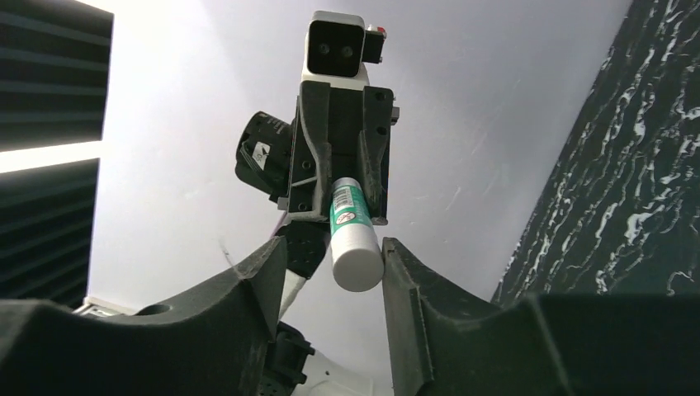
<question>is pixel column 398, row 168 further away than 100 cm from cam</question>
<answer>No.</answer>
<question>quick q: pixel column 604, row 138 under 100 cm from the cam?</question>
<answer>Yes.</answer>
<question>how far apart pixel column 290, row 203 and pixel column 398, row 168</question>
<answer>They're about 52.7 cm apart.</answer>
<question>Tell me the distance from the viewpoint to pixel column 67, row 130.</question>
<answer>About 210.2 cm from the camera.</answer>
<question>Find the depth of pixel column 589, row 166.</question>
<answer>Roughly 55.8 cm.</answer>
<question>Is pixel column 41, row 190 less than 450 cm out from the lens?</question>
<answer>Yes.</answer>
